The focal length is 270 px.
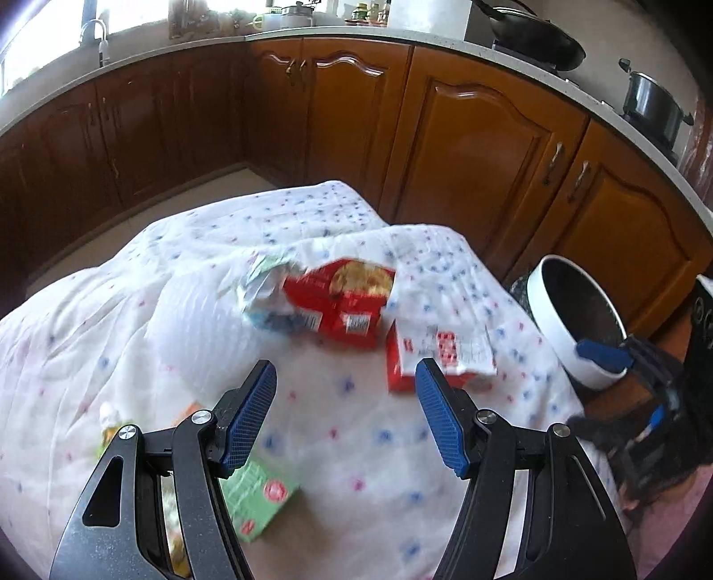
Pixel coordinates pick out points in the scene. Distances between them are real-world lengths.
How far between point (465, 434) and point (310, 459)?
0.426 ft

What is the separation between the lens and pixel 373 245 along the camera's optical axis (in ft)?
0.977

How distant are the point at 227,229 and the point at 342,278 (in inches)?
10.31

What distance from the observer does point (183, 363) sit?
0.489 ft

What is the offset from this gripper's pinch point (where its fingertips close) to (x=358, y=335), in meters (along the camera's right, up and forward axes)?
(0.011, 0.004, 0.071)

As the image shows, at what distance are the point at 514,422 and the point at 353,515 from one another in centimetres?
15.0

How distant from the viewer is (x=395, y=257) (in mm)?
291

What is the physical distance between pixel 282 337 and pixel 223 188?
4.248 feet

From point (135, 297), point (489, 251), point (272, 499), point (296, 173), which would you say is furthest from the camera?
point (296, 173)

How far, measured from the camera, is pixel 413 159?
2.234ft

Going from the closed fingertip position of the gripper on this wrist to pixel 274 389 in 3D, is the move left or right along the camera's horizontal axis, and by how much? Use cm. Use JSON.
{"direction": "left", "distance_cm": 2.9}

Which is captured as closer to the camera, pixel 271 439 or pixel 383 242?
pixel 271 439

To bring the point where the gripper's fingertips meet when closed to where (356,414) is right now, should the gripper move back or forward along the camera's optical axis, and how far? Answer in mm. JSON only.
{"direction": "forward", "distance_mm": 54}

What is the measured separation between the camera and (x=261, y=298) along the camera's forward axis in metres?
0.175

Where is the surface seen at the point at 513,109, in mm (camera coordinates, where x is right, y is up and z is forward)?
(371, 398, 412)

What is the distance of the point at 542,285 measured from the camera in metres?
0.255

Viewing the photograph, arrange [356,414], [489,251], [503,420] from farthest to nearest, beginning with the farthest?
[489,251] > [356,414] > [503,420]

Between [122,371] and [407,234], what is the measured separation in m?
0.332

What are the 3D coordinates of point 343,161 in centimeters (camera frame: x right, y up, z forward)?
(0.2, 45.1, 86.8)

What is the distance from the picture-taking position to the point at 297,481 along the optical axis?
0.486 ft

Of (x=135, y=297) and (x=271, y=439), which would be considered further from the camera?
(x=135, y=297)

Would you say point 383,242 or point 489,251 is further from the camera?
point 489,251

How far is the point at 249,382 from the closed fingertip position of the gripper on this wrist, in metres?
0.050

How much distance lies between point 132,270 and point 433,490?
410mm

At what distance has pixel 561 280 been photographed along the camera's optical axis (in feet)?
1.065

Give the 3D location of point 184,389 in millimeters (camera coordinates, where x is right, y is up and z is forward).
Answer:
(-120, -73, 175)

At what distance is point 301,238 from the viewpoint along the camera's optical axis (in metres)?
0.379
